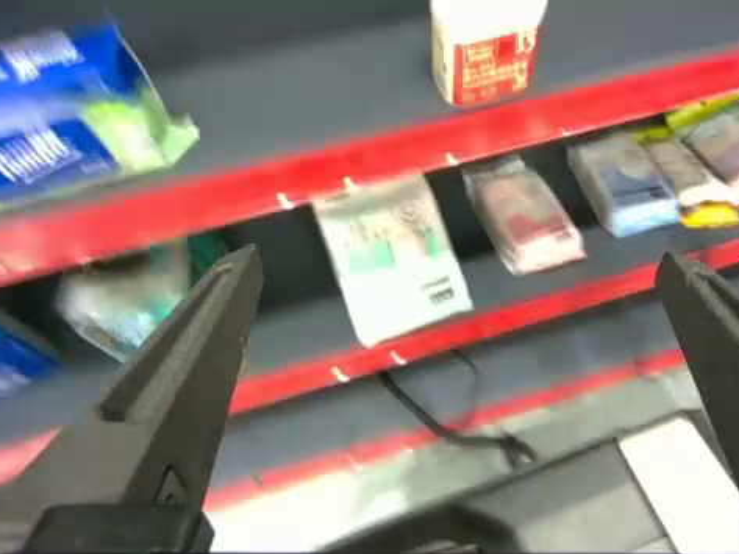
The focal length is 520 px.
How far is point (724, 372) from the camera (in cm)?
10.3
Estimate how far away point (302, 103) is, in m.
0.45
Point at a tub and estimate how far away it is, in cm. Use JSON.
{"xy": [485, 47], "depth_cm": 39.4}
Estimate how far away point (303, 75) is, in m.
0.47
